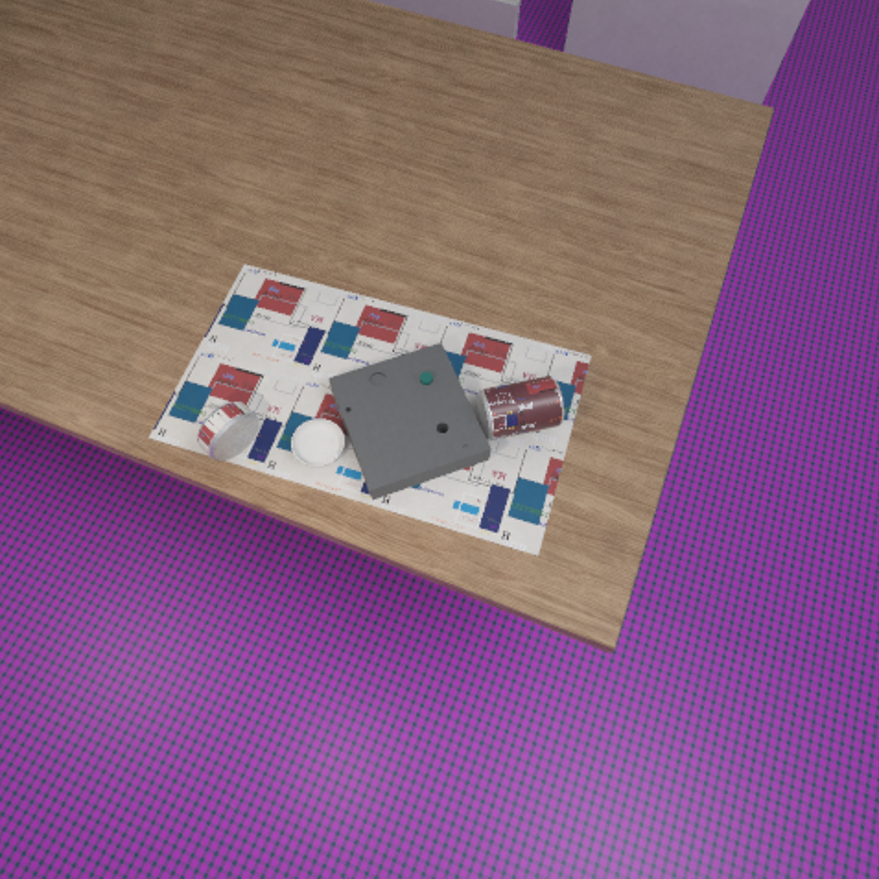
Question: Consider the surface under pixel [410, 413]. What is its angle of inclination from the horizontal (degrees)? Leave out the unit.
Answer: 0

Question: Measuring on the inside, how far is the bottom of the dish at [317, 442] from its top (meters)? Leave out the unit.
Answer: 0.016

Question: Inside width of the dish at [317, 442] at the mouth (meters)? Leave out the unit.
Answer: 0.073

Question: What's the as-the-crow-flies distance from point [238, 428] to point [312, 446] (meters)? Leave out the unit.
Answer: 0.110

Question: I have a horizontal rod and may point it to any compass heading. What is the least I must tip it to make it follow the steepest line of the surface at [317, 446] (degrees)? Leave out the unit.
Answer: 0

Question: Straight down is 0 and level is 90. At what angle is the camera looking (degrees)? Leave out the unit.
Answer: 27

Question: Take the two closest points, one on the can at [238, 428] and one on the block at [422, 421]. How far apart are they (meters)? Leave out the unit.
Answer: 0.113

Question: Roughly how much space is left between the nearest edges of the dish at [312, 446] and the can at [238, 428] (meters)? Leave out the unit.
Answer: 0.049

